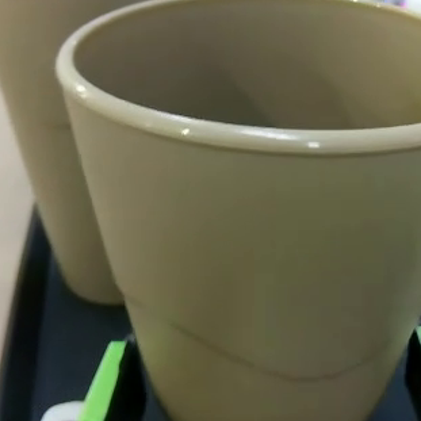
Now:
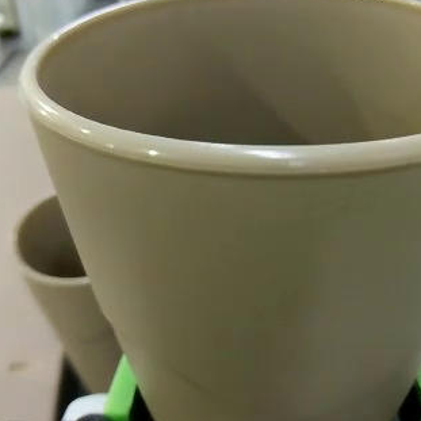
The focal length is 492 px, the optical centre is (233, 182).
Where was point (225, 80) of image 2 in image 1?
moved
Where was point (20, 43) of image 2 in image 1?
out of view
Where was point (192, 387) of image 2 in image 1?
on the gripper
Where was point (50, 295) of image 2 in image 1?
[20, 23]
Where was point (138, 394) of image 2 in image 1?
on the gripper
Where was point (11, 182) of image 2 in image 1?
out of view
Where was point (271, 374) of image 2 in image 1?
on the gripper
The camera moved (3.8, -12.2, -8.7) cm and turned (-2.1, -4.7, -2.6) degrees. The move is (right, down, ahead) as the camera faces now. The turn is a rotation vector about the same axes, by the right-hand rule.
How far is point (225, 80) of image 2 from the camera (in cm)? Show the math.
Match in image 1: it moved, so can't triangulate
Depth by eye ≈ 11.6 cm
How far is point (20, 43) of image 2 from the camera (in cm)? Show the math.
Match in image 1: out of view, so can't triangulate
Depth by eye ≈ 349.4 cm
